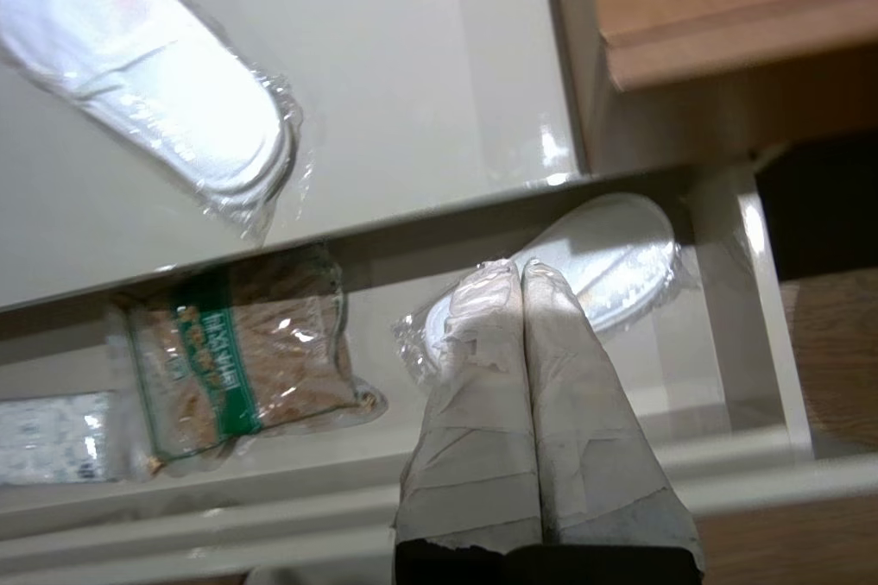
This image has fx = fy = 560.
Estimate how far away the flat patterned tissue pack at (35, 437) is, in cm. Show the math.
True size ≈ 10.0 cm
Edge pixels: (33, 397), (39, 484)
Apparent size = √((39 − 33)² + (484 − 397)²) = 87 px
Distance from the camera = focal length × true size / apparent size = 560 × 10.0 / 87 = 64.4 cm
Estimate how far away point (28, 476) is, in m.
0.636
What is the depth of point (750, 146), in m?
0.366
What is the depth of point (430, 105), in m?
0.408
